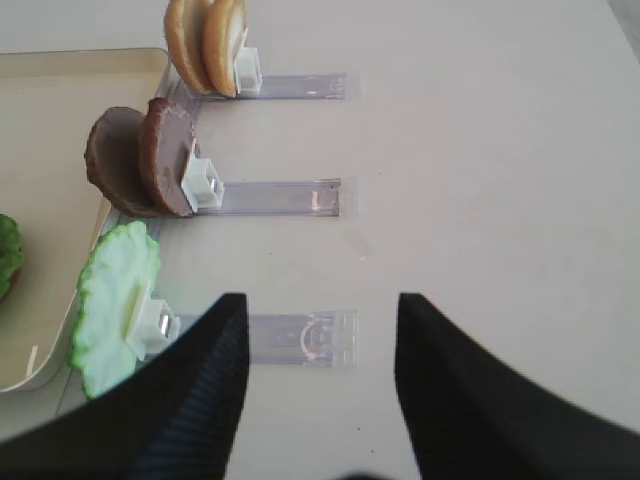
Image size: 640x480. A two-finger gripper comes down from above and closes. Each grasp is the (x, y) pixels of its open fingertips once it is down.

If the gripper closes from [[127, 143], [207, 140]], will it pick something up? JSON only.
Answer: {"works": true}

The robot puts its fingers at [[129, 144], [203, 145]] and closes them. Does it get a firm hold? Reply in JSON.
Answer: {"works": true}

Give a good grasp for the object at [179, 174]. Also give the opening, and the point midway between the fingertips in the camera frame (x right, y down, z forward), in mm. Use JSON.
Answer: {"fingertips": [[126, 149], [203, 149]], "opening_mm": 59, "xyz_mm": [-118, -56, 366]}

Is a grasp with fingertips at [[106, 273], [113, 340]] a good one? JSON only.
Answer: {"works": false, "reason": "finger_hits_object"}

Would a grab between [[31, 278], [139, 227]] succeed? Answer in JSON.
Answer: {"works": false, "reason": "slips"}

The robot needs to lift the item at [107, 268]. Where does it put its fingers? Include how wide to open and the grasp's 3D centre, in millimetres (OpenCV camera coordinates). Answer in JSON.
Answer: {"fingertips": [[68, 320], [149, 290]], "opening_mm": 46, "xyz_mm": [-122, 46, 281]}

